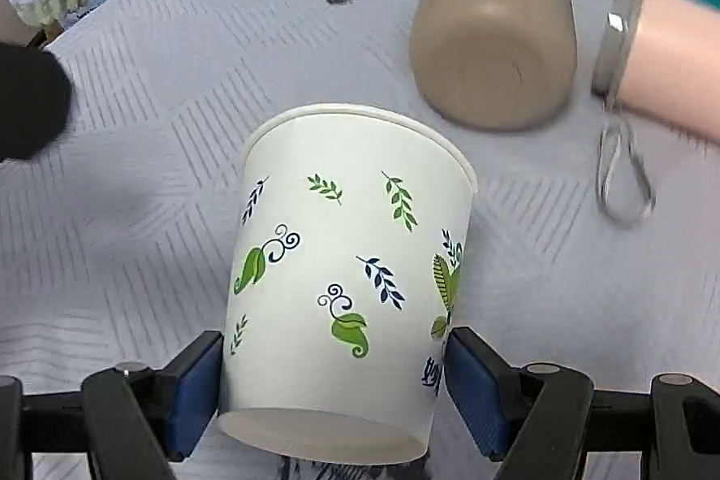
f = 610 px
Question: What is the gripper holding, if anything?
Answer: It is holding a white paper cup printed with leaves.

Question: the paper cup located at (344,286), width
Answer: Looks like 51 mm.

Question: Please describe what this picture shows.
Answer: Two black gripper fingers with blue pads are on either side of a leaf-patterned white cup, above a pale patterned cloth with a beige object and a pink cylinder behind.

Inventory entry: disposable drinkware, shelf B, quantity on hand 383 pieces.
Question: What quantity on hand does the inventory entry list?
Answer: The entry lists 383 pieces on hand.

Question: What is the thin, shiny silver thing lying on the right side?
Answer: It is a metal loop that looks like a clip or carabiner.

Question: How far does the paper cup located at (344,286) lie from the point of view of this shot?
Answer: The camera is 121 mm from the paper cup located at (344,286).

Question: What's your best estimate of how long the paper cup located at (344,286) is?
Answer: Approximately 83 mm.

